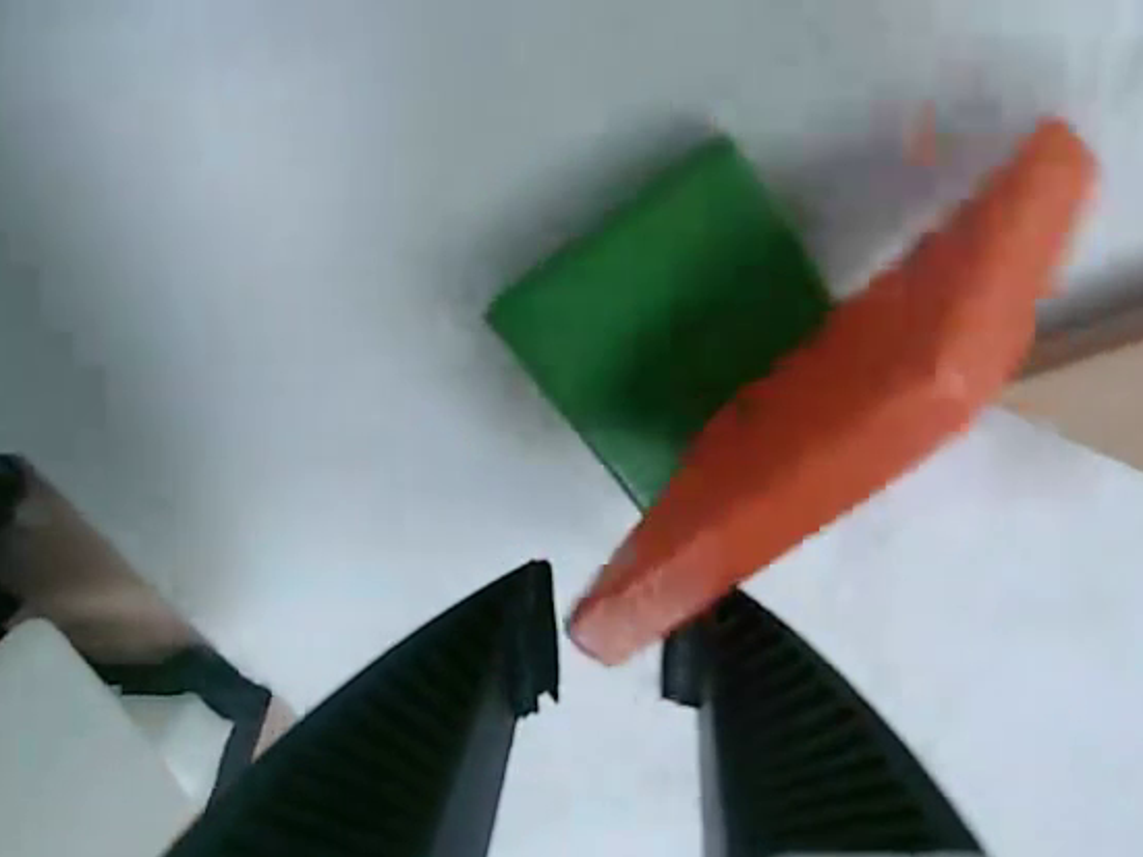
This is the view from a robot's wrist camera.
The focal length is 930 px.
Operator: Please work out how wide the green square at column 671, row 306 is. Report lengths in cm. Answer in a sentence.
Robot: Measured across, the green square at column 671, row 306 comes to 3.8 cm.
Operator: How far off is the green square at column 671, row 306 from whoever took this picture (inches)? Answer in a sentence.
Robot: From where the picture was taken, the green square at column 671, row 306 is about 4.8 in away.
